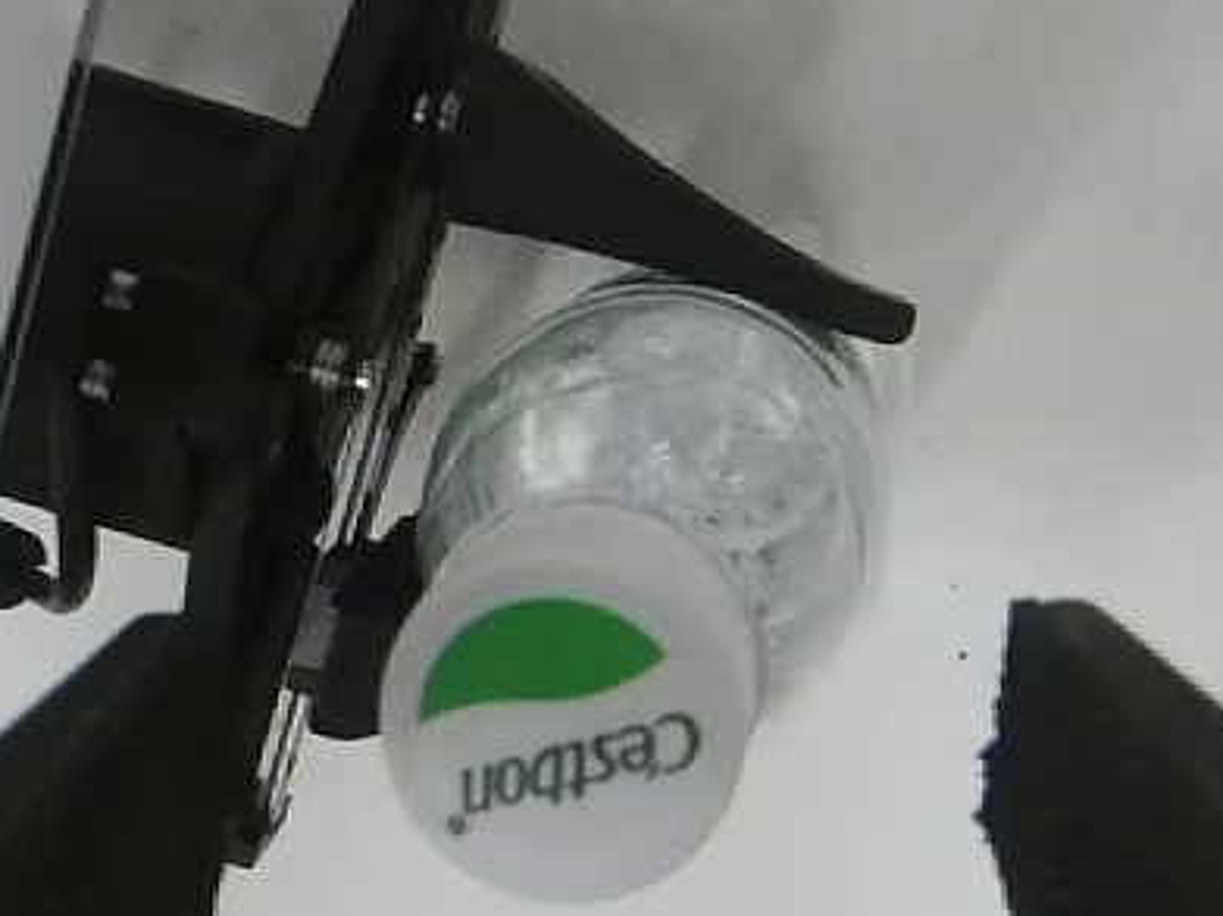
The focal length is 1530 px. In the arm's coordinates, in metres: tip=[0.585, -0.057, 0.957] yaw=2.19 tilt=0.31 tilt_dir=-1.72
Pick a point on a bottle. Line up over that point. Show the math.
Bottle: at (652, 523)
Going straight down, the gripper lands at: (634, 681)
Gap right in the picture ≈ -0.002 m
Gap up in the picture ≈ 0.009 m
Picture right, in the arm's axes = (cos(yaw), sin(yaw)) = (cos(2.19), sin(2.19)) = (-0.580, 0.814)
Picture up, in the arm's axes = (-sin(yaw), cos(yaw)) = (-0.814, -0.580)
Move = gap right * picture right + gap up * picture up = -0.002 * (-0.580, 0.814) + 0.009 * (-0.814, -0.580) = (-0.006, -0.007) m
New position = tip + move = (0.585, -0.057) + (-0.006, -0.007) = (0.579, -0.064) m
Distance to move = sqrt((-0.006)^2 + (-0.007)^2) = 0.009 m
Lined up to begin with (within 0.02 m)? 0.009 < 0.02, so yes
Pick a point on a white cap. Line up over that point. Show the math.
White cap: at (573, 661)
Going straight down, the gripper lands at: (634, 681)
Gap right in the picture ≈ -0.006 m
Gap up in the picture ≈ 0.002 m
Picture right, in the arm's axes = (cos(yaw), sin(yaw)) = (cos(2.19), sin(2.19)) = (-0.580, 0.814)
Picture up, in the arm's axes = (-sin(yaw), cos(yaw)) = (-0.814, -0.580)
Move = gap right * picture right + gap up * picture up = -0.006 * (-0.580, 0.814) + 0.002 * (-0.814, -0.580) = (0.002, -0.006) m
New position = tip + move = (0.585, -0.057) + (0.002, -0.006) = (0.587, -0.063) m
Distance to move = sqrt(0.002^2 + (-0.006)^2) = 0.006 m
Lined up to begin with (within 0.02 m)? 0.006 < 0.02, so yes
